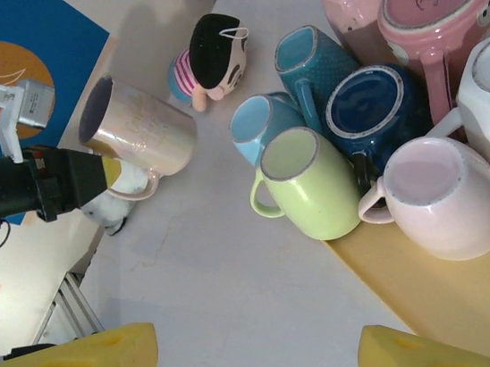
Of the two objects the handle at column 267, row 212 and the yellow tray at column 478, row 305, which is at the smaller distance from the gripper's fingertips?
yellow tray

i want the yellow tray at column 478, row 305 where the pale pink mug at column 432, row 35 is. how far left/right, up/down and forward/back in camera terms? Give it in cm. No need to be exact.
5 to the left, 20 up and 3 back

